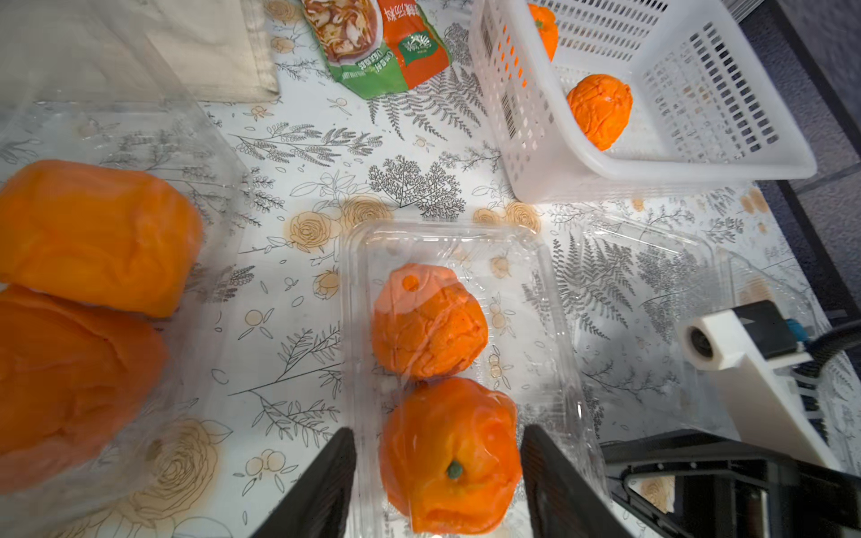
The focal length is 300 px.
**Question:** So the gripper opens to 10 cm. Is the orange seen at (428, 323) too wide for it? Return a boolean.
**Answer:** False

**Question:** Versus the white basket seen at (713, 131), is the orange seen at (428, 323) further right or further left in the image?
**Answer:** Left

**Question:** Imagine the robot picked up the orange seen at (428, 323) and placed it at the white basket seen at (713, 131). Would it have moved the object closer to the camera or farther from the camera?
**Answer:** Farther

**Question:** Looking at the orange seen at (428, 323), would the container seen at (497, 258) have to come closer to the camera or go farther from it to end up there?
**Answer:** Closer

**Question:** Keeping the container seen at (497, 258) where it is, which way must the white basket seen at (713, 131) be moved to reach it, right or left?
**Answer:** Left

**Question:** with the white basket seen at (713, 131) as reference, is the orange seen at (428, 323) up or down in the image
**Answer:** Down

